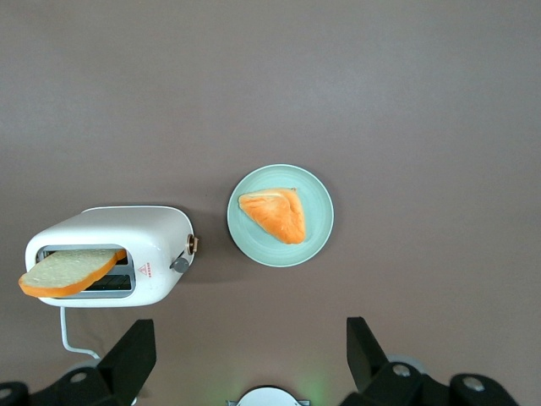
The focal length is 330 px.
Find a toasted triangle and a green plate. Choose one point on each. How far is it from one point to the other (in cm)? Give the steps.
Toasted triangle: pixel (275, 209), depth ≈ 58.3 cm
Green plate: pixel (254, 241), depth ≈ 63.8 cm
Offset in the image plane ≈ 7.5 cm
Depth offset = 63.8 - 58.3 = 5.5 cm
Total distance = √(offset in the image plane² + depth offset²) = √(7.5² + 5.5²) = 9.3 cm
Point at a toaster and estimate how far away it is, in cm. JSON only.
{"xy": [155, 234], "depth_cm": 49.7}
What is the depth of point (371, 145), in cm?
60.4
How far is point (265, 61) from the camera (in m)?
0.58
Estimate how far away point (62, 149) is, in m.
0.62
